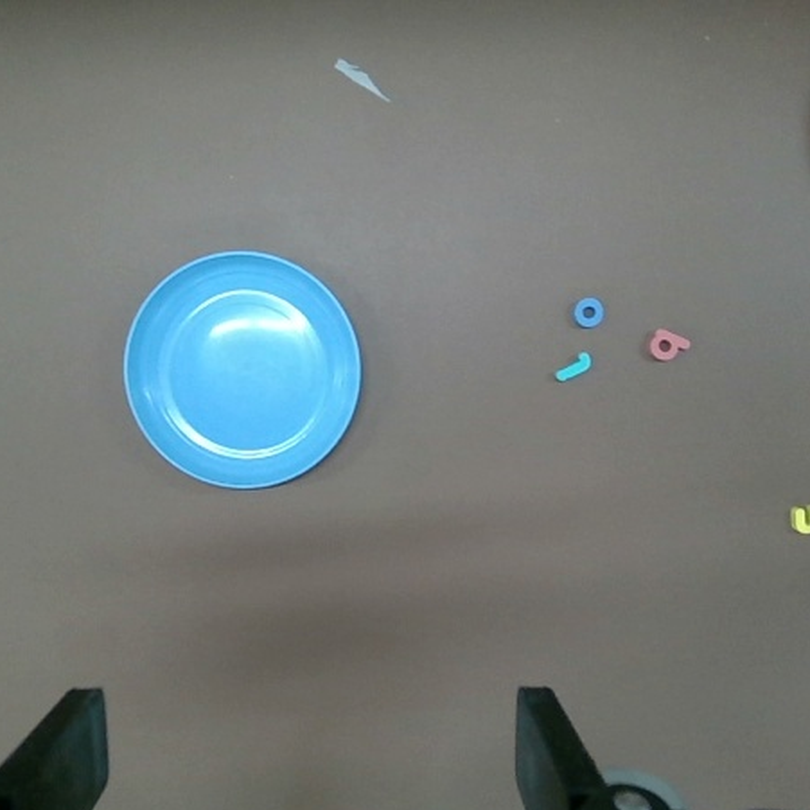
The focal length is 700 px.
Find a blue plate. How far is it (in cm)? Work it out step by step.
Location: (241, 354)
Edges: (124, 369), (360, 369)
Size in pixels = 360 − 124 = 236 px
Real size ≈ 19.7 cm
Distance from the camera = focal length × real size ÷ size in pixels = 700 × 19.7 ÷ 236 = 58.4 cm
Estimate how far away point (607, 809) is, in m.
0.10
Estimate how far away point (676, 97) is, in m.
0.59
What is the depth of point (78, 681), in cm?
63.7
